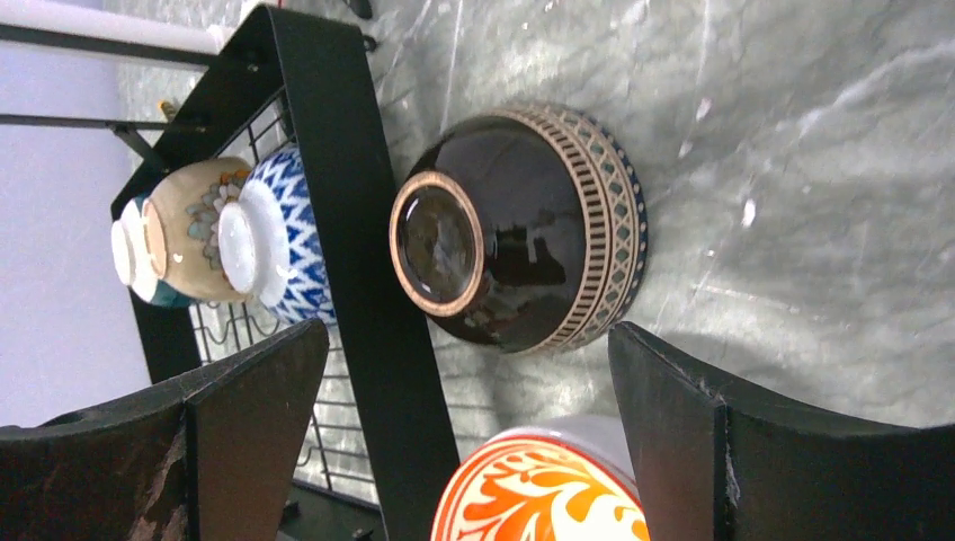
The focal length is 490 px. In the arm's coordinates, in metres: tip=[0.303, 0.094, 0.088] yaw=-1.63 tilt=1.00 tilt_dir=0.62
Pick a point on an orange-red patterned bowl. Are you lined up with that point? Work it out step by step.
Orange-red patterned bowl: pixel (542, 487)
Spot straight below the gripper: (539, 309)
Offset right in the image: about -0.005 m
Offset up in the image: about -0.076 m
Image right, in the arm's axes = (cos(yaw), sin(yaw)) = (cos(-1.63), sin(-1.63)) = (-0.059, -0.998)
Image up, in the arm's axes = (-sin(yaw), cos(yaw)) = (0.998, -0.059)
Move = offset right * image right + offset up * image up = -0.005 * (-0.059, -0.998) + (-0.076) * (0.998, -0.059) = (-0.076, 0.009) m
New position = tip + move = (0.303, 0.094) + (-0.076, 0.009) = (0.227, 0.103) m
Distance to move = sqrt((-0.076)^2 + 0.009^2) = 0.077 m
Lined up (within 0.02 m)? 0.077 >= 0.02, so no
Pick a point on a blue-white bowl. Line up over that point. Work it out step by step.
Blue-white bowl: pixel (269, 247)
Spot straight below the gripper: (539, 309)
Offset right in the image: about -0.145 m
Offset up in the image: about 0.013 m
Image right, in the arm's axes = (cos(yaw), sin(yaw)) = (cos(-1.63), sin(-1.63)) = (-0.059, -0.998)
Image up, in the arm's axes = (-sin(yaw), cos(yaw)) = (0.998, -0.059)
Move = offset right * image right + offset up * image up = -0.145 * (-0.059, -0.998) + 0.013 * (0.998, -0.059) = (0.022, 0.144) m
New position = tip + move = (0.303, 0.094) + (0.022, 0.144) = (0.325, 0.238) m
Distance to move = sqrt(0.022^2 + 0.144^2) = 0.146 m
Lined up already (within 0.02 m)? 0.146 >= 0.02, so no
